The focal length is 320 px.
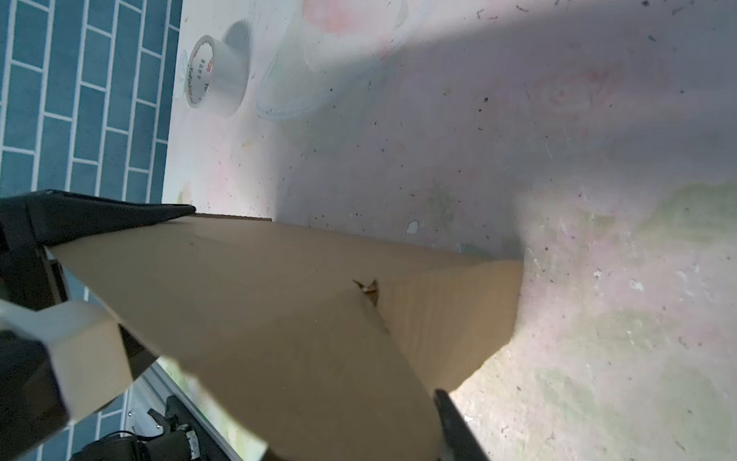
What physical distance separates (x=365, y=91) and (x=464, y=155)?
0.406ft

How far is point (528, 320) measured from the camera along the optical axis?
0.22m

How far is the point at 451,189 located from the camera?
255 mm

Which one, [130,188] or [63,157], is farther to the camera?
[130,188]

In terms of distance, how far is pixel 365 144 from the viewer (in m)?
0.31

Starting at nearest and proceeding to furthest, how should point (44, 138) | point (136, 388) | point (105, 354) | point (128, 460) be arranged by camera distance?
1. point (105, 354)
2. point (128, 460)
3. point (44, 138)
4. point (136, 388)

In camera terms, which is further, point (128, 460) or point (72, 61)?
point (72, 61)

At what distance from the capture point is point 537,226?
21.5 cm

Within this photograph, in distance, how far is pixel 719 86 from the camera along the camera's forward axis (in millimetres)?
164

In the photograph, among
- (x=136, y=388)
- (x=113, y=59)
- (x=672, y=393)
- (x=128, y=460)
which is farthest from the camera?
(x=136, y=388)

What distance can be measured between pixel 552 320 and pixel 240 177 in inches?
15.74

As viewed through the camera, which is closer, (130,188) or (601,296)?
(601,296)

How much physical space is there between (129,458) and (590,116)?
585 millimetres

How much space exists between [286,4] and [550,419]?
0.48m

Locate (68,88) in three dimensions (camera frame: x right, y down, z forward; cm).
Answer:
(-52.1, -23.1, 55.9)

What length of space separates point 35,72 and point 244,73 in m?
0.38

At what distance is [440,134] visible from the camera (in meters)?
0.26

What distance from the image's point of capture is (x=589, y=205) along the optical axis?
19.8 cm

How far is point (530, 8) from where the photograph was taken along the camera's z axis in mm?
223

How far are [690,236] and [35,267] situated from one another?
0.32 meters

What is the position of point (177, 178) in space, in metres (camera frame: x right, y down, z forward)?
(-0.349, -0.089, 0.594)

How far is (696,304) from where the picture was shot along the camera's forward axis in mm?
168

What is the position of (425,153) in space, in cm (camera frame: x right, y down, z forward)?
(4.8, -6.0, 27.0)
